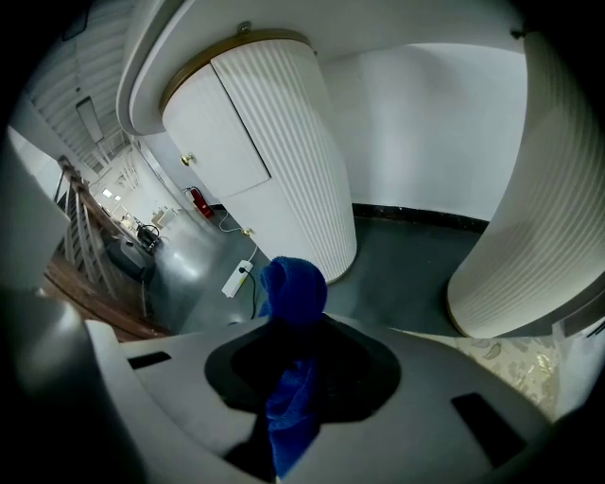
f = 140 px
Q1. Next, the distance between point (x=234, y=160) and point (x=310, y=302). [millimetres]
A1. 259 mm.

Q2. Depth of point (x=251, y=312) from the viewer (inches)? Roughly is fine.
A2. 25 in.

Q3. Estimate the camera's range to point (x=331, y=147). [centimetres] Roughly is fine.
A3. 28 cm.

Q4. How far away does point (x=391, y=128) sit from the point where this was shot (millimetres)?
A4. 393 mm.

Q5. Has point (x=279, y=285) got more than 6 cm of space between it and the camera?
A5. Yes.

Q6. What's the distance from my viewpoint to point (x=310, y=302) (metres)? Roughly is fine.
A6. 0.09 m.

